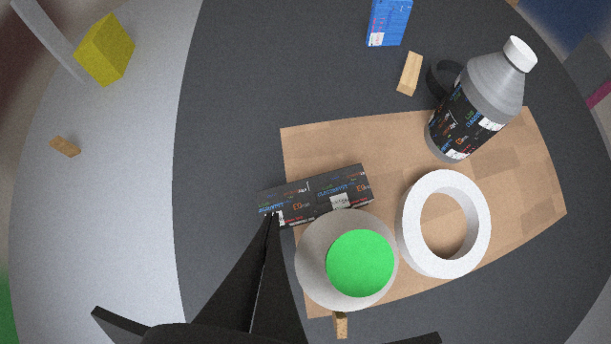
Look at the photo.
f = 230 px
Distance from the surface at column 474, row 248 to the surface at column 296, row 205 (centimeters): 19 centimetres
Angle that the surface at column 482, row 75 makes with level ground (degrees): 56°
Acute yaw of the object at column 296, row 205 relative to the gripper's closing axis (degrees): 15°
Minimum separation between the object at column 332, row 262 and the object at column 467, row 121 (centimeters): 13 centimetres
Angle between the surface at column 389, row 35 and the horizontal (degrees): 90°
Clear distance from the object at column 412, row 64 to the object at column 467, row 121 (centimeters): 4 centimetres
